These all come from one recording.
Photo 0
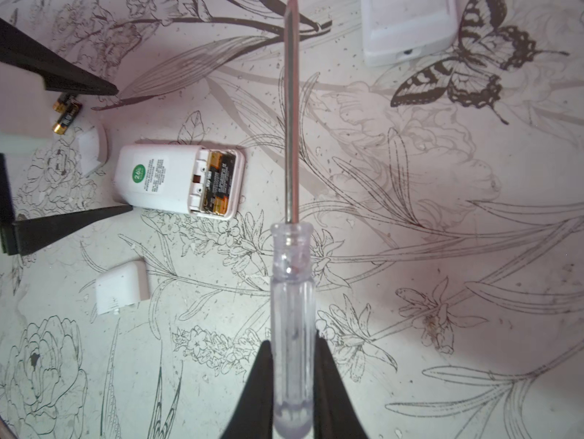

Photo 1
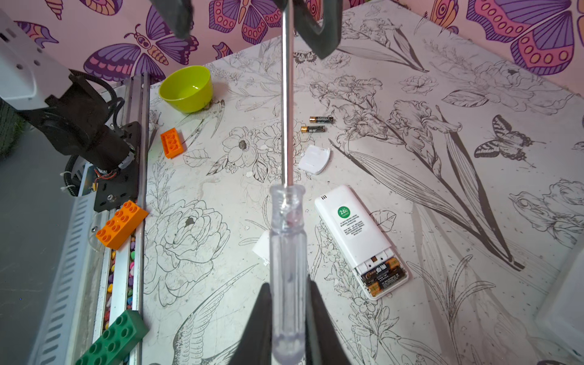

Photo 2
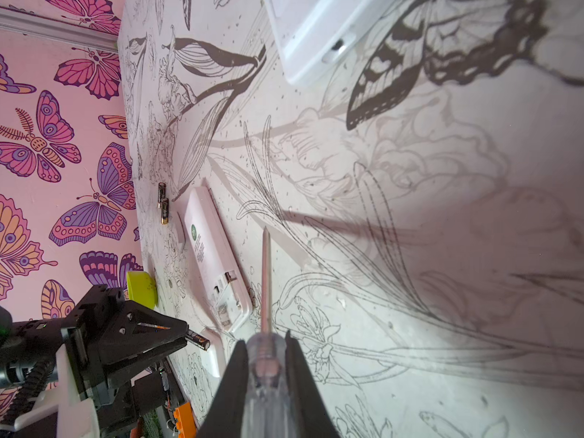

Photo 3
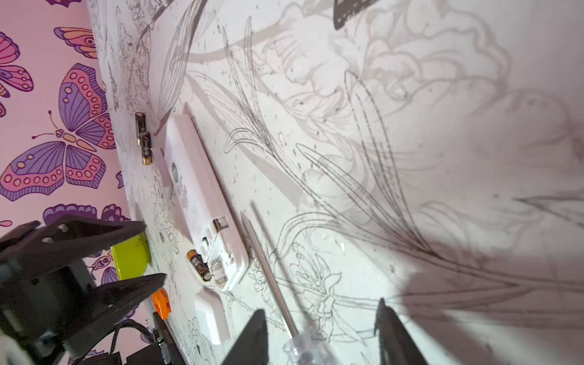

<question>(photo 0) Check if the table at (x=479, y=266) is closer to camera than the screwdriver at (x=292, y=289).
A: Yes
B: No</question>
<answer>B</answer>
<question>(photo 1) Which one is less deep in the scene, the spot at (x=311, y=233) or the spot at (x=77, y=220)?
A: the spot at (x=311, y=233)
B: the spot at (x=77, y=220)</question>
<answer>A</answer>
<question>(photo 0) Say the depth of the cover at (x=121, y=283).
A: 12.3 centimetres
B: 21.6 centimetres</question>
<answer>B</answer>
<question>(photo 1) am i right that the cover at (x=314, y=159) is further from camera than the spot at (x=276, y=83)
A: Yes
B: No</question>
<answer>B</answer>
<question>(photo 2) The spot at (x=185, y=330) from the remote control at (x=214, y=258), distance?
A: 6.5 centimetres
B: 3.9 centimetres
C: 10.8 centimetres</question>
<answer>C</answer>
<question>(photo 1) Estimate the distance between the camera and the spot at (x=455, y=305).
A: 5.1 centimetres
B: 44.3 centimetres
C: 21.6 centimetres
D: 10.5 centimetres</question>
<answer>C</answer>
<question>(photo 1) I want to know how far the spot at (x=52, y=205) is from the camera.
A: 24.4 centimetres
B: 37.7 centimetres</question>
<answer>B</answer>
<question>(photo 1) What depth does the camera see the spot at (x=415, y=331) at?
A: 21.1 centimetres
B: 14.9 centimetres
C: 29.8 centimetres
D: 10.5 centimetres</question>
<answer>A</answer>
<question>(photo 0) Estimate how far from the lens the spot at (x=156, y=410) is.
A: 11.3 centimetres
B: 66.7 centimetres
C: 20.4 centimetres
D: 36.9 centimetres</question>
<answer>C</answer>
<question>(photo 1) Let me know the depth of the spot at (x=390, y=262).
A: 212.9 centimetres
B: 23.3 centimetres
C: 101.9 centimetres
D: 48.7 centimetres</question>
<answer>B</answer>
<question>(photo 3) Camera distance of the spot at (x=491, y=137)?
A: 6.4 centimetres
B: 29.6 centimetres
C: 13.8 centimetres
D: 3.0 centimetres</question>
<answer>A</answer>
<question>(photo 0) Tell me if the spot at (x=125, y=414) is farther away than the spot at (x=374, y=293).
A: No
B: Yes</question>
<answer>B</answer>
